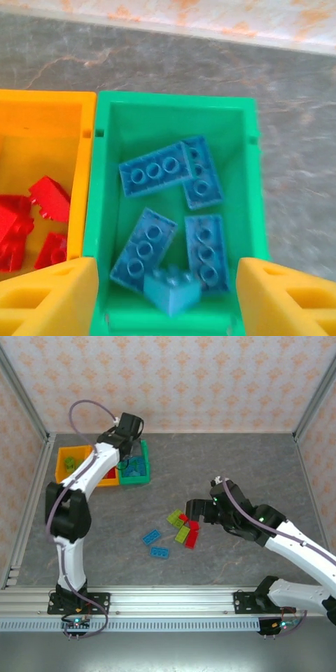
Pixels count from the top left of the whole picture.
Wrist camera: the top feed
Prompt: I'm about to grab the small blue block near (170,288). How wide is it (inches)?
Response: about 1.5 in

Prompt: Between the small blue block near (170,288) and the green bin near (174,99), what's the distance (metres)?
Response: about 0.139 m

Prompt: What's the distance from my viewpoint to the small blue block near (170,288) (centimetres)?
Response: about 19.8 cm

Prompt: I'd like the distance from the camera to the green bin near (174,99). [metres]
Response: about 0.208 m

